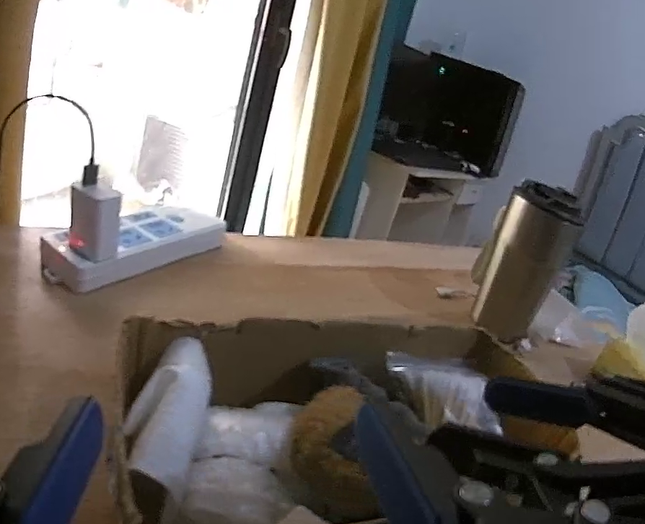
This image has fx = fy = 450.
Now determine: the brown fuzzy pouch at (327,447) or the steel tumbler at (525,266), which is farther from the camera?
the steel tumbler
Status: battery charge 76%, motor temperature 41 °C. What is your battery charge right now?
My battery charge is 76%.
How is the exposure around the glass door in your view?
Overexposed, almost washed out to white.
the depth at the spot at pixel (213,308)?
371 mm
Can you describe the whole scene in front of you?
An open cardboard box sits on a wooden surface, holding a white roll, a brown fuzzy item and some clear plastic packaging. Behind it are a white power strip with a charger plugged in and a metallic tumbler with a dark lid. Further back there is a bright glass door with yellow and teal curtains, a dark screen on a white stand, and a blue-grey padded headboard or seat back.
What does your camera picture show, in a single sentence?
It shows a cardboard box of assorted items on a wooden table in a room, with dark and blue gripper parts in the foreground.
